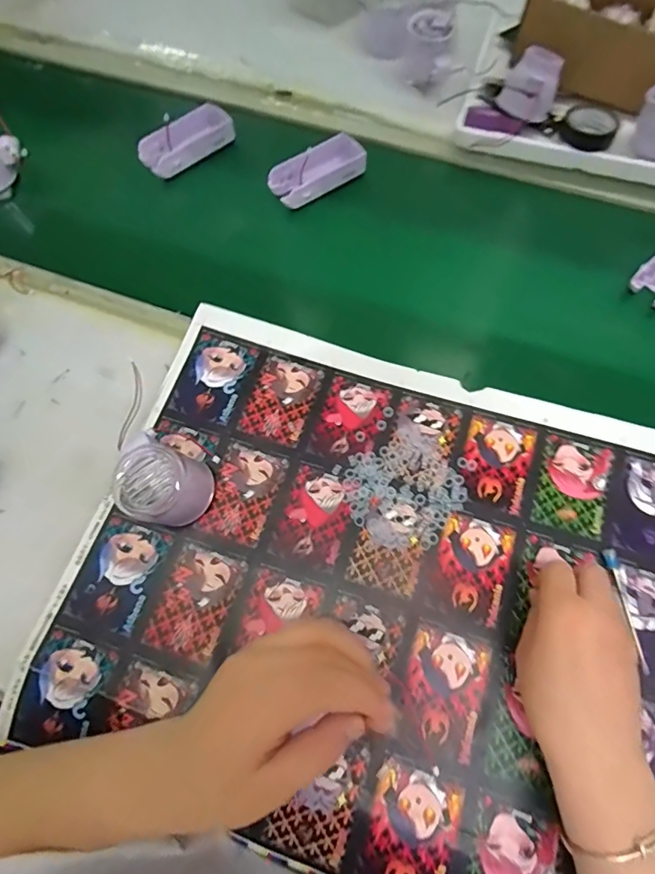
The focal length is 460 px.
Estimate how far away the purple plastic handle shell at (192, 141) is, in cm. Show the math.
Opposite edges: (143, 165), (229, 115)
Actual size ≈ 12.2 cm
Size in pixels = √((229 − 143)² + (165 − 115)²) = 99 px
Distance = focal length × actual size / size in pixels = 460 × 12.2 / 99 = 56.7 cm
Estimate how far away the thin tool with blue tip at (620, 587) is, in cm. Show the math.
Opposite edges: (604, 549), (648, 671)
Actual size ≈ 10.0 cm
Size in pixels = √((648 − 604)² + (671 − 549)²) = 130 px
Distance = focal length × actual size / size in pixels = 460 × 10.0 / 130 = 35.4 cm
